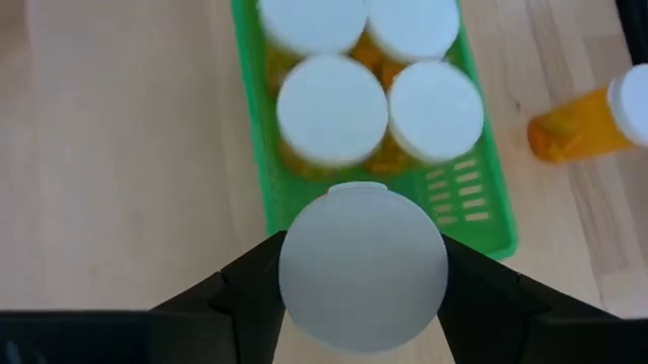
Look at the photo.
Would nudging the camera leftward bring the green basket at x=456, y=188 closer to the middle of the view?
No.
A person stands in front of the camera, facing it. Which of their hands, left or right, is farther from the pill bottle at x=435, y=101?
Right.
